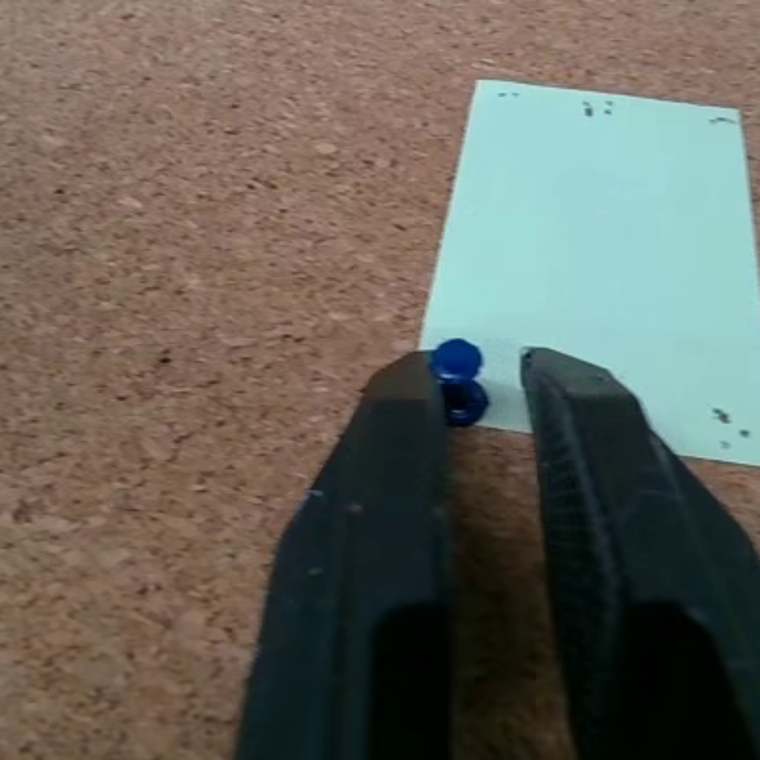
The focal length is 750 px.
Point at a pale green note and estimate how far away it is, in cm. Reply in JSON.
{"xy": [601, 232], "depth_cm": 12.3}
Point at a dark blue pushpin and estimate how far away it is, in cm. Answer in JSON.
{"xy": [455, 360], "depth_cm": 9.5}
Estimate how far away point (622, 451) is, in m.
0.074
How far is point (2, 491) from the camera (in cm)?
9.8
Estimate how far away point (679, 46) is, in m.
0.155
